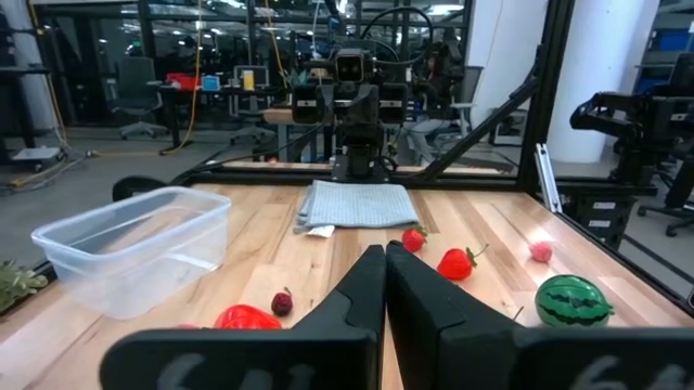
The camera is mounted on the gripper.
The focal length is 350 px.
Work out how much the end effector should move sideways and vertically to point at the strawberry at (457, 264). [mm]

120 to the right, 167 down

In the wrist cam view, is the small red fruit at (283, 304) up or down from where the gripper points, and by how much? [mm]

176 down

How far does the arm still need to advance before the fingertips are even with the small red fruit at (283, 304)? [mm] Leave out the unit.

214

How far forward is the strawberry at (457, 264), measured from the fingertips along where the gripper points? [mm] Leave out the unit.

282

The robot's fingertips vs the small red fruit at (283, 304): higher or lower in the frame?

higher

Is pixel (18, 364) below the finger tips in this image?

yes

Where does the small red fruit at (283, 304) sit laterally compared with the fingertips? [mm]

82 to the left

